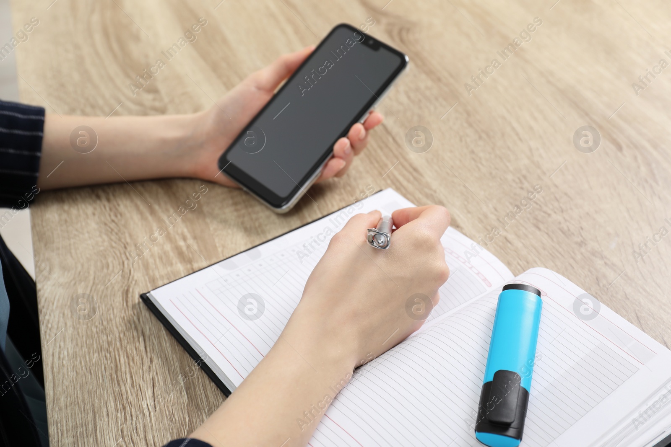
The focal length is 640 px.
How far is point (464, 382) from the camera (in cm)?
30.2
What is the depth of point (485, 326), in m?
0.319
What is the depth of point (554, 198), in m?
0.397
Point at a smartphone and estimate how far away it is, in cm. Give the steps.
Pixel: (311, 117)
Endpoints: (245, 189), (378, 40)
Size in pixels = √((378 − 245)² + (189 − 40)²) = 200 px
Real size ≈ 13.0 cm
Depth = focal length × real size / size in pixels = 640 × 13.0 / 200 = 41.6 cm
